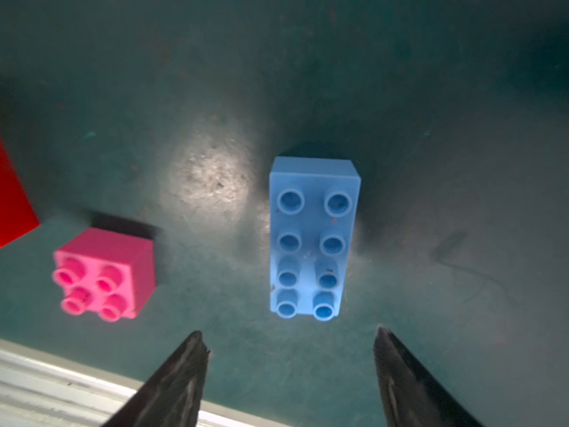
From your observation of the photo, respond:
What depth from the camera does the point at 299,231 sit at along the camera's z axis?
0.092 metres

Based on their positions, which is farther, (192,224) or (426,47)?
(192,224)

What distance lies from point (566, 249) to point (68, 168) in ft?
0.780

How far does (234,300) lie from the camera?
0.139m

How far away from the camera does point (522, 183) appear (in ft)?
0.337

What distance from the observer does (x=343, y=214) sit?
8.7cm

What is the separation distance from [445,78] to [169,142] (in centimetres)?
11.1

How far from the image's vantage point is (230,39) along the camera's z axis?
8.5 cm

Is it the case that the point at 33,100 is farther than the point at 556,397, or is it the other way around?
the point at 556,397

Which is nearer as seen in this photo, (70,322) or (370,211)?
(370,211)

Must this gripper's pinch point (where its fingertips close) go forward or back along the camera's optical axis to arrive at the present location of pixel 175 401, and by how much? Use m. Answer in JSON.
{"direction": "back", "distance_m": 0.019}

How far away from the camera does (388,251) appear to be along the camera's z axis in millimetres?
120

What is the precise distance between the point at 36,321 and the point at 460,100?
25.9 centimetres

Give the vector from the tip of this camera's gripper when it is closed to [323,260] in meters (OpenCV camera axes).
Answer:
(0.016, -0.031, 0.002)

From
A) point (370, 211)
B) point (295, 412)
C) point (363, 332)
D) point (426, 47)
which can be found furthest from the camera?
point (295, 412)

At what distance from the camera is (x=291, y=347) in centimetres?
15.4

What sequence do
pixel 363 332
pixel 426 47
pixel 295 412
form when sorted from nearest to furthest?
pixel 426 47 < pixel 363 332 < pixel 295 412

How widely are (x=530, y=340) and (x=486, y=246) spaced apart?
0.250 feet

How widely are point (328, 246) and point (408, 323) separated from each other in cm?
8.5

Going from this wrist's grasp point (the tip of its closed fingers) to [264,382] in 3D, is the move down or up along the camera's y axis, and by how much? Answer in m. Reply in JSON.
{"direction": "down", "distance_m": 0.063}

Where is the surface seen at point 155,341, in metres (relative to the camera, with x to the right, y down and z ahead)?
(-0.085, 0.078, 0.158)

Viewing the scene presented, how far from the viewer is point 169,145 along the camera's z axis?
0.336 feet

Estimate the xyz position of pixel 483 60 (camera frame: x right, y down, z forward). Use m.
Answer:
(0.071, -0.051, 0.084)

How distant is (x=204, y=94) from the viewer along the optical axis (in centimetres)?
9.3

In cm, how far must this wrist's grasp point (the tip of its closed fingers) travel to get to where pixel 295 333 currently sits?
5.7

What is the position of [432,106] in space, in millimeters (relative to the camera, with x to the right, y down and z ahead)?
(57, -38, 92)

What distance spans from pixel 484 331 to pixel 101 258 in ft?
0.674
